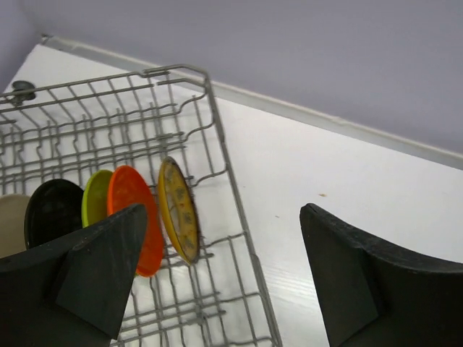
Q: Where does the lime green plate at (94, 195) sit laterally compared with the fingertips? Report lengths in metres.
A: left: 0.155
Q: Relative to the gripper, how far over to the left or right is the black plate at (52, 211)? Report lengths in metres.
A: left: 0.210
Q: What is the depth gap between the gripper fingertips and the cream plate at (9, 220), along the approach direction only? Report lengths in metres.
A: 0.094
Q: Which way must you shift to be aligned with the yellow-brown patterned plate at (179, 210): left or right?
A: left
Q: is the cream plate at (9, 220) left of the jaws
A: yep
Q: If the gripper were to line up with the orange plate at (131, 185), would it shift left or right?
A: left
